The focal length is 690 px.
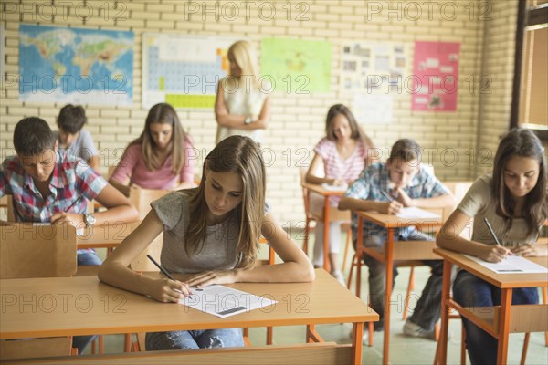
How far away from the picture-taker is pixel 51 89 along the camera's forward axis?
6625 mm

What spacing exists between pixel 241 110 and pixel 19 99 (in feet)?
7.84

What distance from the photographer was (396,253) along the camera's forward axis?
382cm

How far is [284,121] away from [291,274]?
4910 mm

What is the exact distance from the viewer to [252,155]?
7.70ft

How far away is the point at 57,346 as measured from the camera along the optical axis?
79.1 inches

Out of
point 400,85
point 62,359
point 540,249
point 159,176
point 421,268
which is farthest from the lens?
point 400,85

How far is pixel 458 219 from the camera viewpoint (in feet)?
10.6

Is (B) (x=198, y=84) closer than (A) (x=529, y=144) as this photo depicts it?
No

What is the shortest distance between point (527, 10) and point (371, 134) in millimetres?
1992

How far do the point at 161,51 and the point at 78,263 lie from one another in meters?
3.81

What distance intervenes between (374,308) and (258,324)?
6.99ft

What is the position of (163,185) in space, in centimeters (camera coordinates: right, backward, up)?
(-76, -477, -2)

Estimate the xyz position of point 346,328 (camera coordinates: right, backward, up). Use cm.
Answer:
(45, -426, -90)

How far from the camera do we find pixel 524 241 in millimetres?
3281

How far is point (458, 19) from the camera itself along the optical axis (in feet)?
24.6

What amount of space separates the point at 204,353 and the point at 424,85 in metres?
6.03

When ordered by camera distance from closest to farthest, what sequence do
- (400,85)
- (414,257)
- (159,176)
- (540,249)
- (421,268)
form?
(540,249)
(414,257)
(159,176)
(421,268)
(400,85)

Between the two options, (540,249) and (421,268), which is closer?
(540,249)

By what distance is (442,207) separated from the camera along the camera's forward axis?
4.21m

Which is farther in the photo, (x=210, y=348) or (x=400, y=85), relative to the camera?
(x=400, y=85)

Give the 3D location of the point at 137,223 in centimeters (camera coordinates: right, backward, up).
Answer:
(-68, -342, -20)

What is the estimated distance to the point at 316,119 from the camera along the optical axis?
7.30 m
